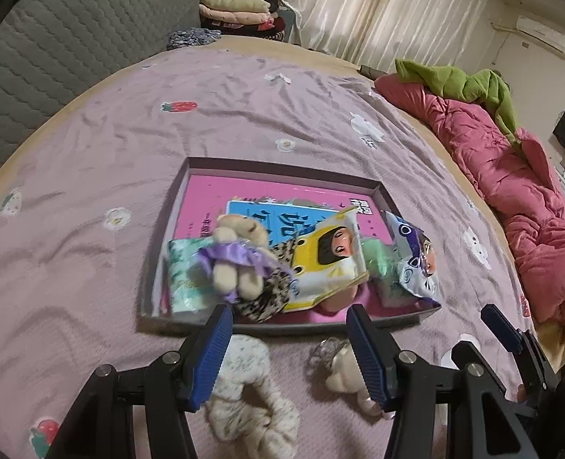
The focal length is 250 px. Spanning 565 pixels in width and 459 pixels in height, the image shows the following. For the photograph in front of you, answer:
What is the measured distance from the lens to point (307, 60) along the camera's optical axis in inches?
39.73

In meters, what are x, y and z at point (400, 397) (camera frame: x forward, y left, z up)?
(0.056, -0.036, -0.051)

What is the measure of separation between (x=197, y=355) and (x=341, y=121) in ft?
1.903

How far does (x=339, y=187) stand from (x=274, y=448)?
349mm

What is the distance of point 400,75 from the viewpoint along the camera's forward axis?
0.796m

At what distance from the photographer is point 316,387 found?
18.7cm

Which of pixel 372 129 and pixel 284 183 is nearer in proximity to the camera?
pixel 284 183

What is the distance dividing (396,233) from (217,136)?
1.050 feet

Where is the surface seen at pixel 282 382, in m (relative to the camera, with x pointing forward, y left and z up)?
(0.185, 0.001, -0.133)

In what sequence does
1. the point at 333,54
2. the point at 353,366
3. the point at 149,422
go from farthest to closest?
the point at 333,54 > the point at 353,366 > the point at 149,422

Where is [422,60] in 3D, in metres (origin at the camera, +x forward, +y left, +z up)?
(2.033, -1.624, 2.055)

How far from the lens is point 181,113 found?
1.361 feet

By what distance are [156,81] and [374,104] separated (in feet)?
2.107

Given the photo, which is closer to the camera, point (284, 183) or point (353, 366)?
point (353, 366)

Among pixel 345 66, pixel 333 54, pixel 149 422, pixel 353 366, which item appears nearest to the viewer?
pixel 149 422

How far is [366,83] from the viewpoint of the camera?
781mm

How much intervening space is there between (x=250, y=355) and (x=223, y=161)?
25.0 centimetres

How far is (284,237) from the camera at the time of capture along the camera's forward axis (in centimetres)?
28.6

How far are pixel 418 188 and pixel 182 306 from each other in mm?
467

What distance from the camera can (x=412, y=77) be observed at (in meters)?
0.768

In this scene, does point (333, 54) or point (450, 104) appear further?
point (333, 54)

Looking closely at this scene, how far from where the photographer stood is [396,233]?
253 mm

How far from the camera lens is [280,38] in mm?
1430
